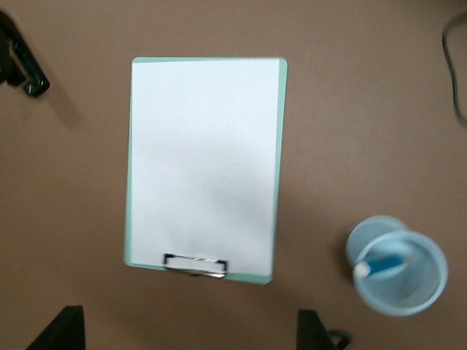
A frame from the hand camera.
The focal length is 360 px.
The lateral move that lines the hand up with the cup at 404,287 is 235 mm right.
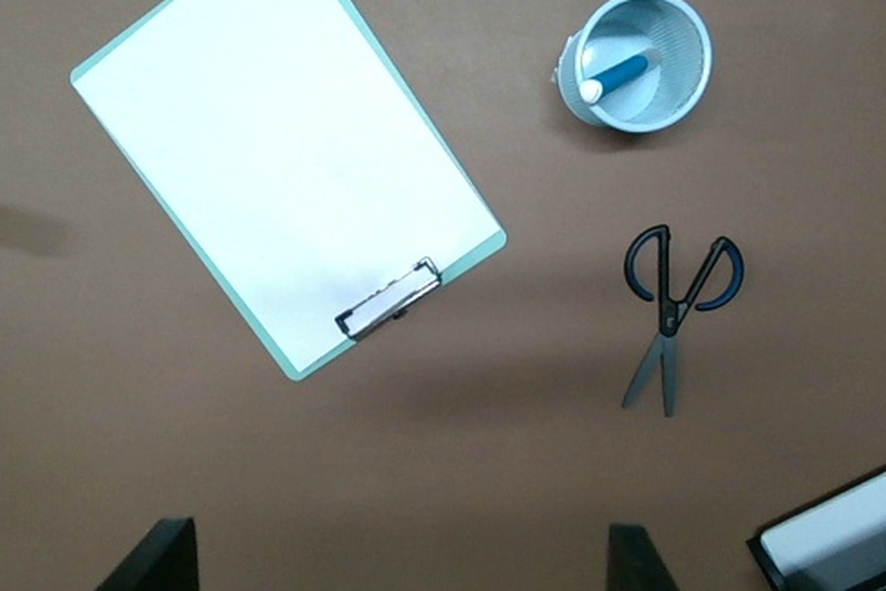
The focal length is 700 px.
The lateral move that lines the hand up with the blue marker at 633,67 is 141 mm right.
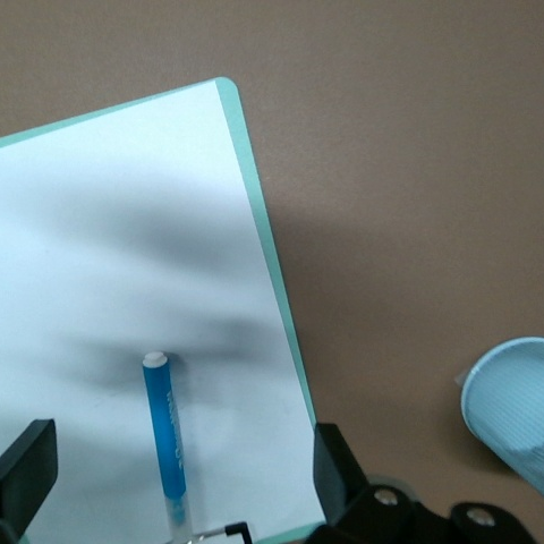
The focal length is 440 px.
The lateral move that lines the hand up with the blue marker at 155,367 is 26 mm left.
